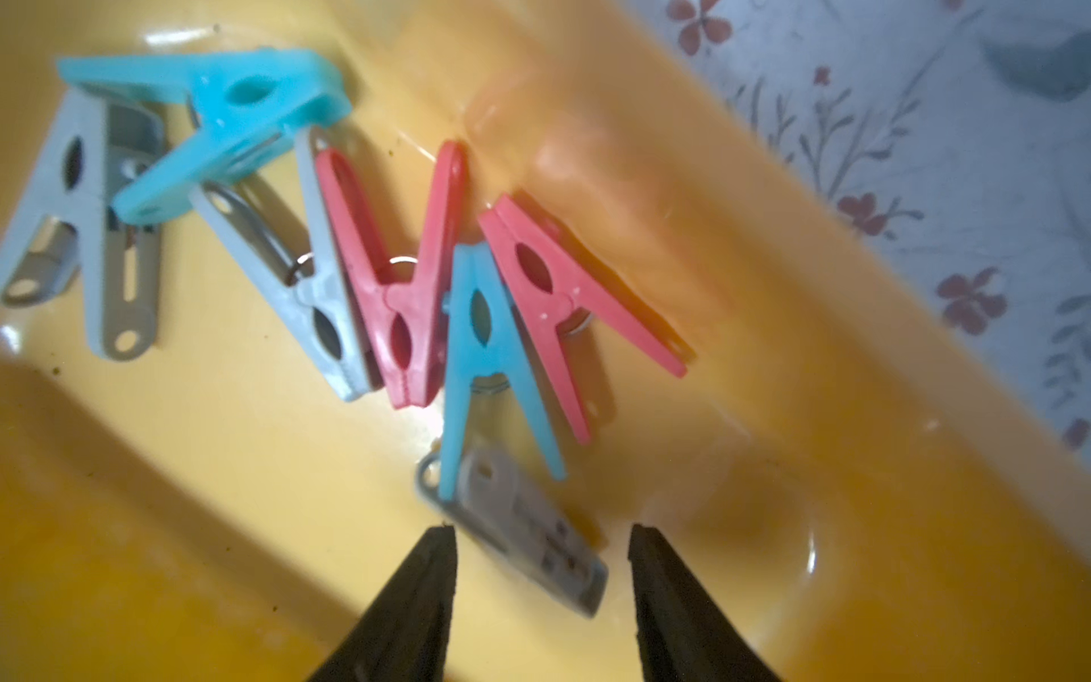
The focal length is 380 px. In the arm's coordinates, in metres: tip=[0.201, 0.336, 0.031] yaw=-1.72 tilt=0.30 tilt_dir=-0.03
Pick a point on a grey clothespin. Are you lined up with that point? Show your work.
Grey clothespin: at (104, 140)
Spot straight below the gripper: (543, 551)
Error right in the picture ≈ -0.093 m
Error up in the picture ≈ 0.088 m
Picture right, in the arm's axes = (cos(yaw), sin(yaw)) = (cos(-1.72), sin(-1.72)) = (-0.149, -0.989)
Picture up, in the arm's axes = (-sin(yaw), cos(yaw)) = (0.989, -0.149)
Move = error right · picture right + error up · picture up = -0.093 · (-0.149, -0.989) + 0.088 · (0.989, -0.149) = (0.101, 0.079) m
New position = tip + move = (0.201, 0.336) + (0.101, 0.079) = (0.302, 0.415) m
Distance to move = √(0.101² + 0.079²) = 0.128 m
Lined up (within 0.02 m)? 0.128 ≥ 0.02, so no
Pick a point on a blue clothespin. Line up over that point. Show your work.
Blue clothespin: at (263, 93)
Spot straight below the gripper: (543, 551)
Error right in the picture ≈ -0.059 m
Error up in the picture ≈ 0.098 m
Picture right, in the arm's axes = (cos(yaw), sin(yaw)) = (cos(-1.72), sin(-1.72)) = (-0.149, -0.989)
Picture up, in the arm's axes = (-sin(yaw), cos(yaw)) = (0.989, -0.149)
Move = error right · picture right + error up · picture up = -0.059 · (-0.149, -0.989) + 0.098 · (0.989, -0.149) = (0.106, 0.044) m
New position = tip + move = (0.201, 0.336) + (0.106, 0.044) = (0.307, 0.380) m
Distance to move = √(0.106² + 0.044²) = 0.115 m
Lined up before the move (within 0.02 m)? 0.115 ≥ 0.02, so no
